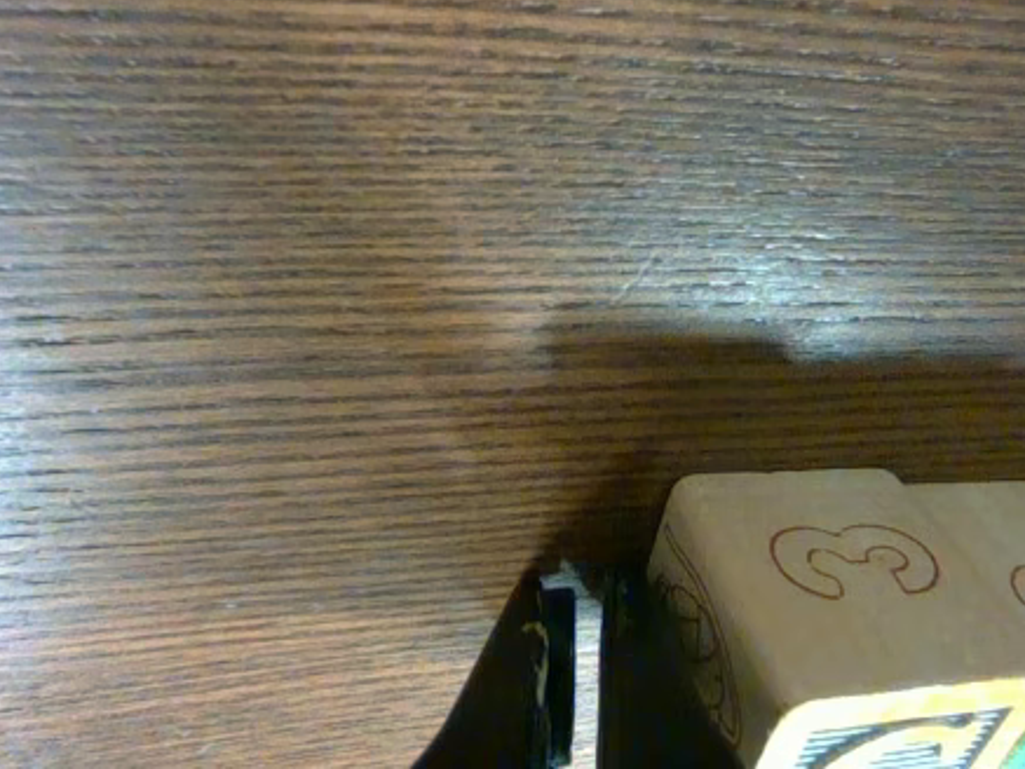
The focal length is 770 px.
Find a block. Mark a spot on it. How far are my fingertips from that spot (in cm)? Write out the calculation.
Where the fingertips would meet: at (552, 618), depth ≈ 9.5 cm
Block: at (852, 652), depth ≈ 7.2 cm
Forward = object depth - fingertip depth = 7.2 - 9.5 = -2.3 cm
Right of the fingertips ≈ 2.9 cm
Down from the fingertips ≈ -0.5 cm
Straight-line distance = sqrt(forward^2 + right^2 + down^2) = sqrt((-2.3)^2 + 2.9^2 + (-0.5)^2) = 3.7 cm
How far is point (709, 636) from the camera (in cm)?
7.8
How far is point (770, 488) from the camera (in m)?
0.091
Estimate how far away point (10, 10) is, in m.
0.054
